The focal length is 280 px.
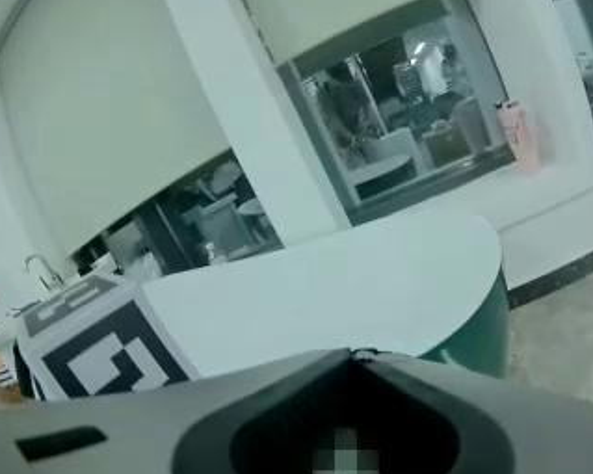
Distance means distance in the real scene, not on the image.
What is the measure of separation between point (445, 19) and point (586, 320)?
123.8cm

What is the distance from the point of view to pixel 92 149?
1251mm

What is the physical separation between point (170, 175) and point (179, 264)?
1.809ft

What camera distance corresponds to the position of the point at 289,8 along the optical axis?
81.8 cm

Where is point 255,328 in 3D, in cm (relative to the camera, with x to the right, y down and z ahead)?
(-15.0, 32.5, 100.4)

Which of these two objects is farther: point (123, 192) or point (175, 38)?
point (123, 192)

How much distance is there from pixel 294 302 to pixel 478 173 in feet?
2.812

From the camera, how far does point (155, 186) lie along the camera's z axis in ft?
3.999

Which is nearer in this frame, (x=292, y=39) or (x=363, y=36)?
(x=292, y=39)

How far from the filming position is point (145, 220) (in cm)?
142.7

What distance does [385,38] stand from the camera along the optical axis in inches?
37.11

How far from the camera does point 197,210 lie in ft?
5.222

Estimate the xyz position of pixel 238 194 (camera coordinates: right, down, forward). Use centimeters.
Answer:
(-30.8, -22.3, 149.3)

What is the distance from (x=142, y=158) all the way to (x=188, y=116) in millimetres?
318

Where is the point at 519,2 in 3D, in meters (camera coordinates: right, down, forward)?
(0.627, -0.690, 0.499)

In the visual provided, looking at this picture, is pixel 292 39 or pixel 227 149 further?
pixel 227 149

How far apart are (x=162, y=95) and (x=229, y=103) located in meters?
0.402

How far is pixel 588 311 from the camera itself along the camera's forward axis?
1.973 feet

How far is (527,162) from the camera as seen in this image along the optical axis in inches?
28.20

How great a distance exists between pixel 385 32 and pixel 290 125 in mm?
602

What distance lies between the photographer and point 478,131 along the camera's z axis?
0.979m
